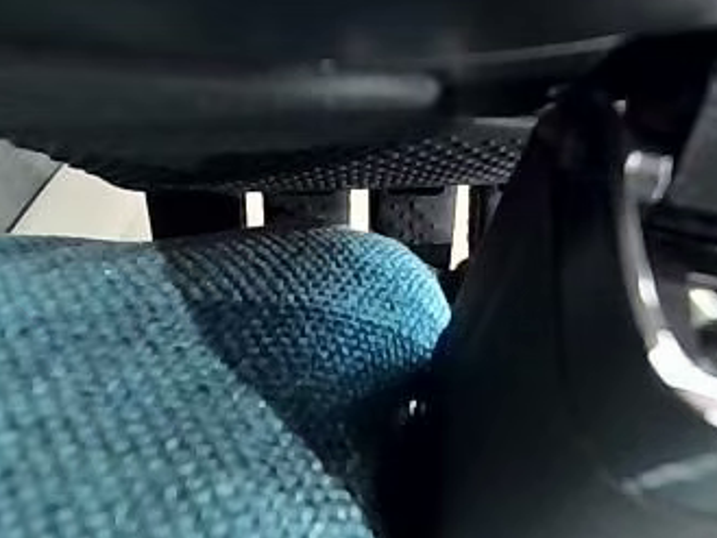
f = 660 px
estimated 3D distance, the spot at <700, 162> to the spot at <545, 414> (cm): 3
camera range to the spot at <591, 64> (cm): 6
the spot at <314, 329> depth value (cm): 8
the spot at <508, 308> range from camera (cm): 7
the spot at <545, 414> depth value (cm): 6
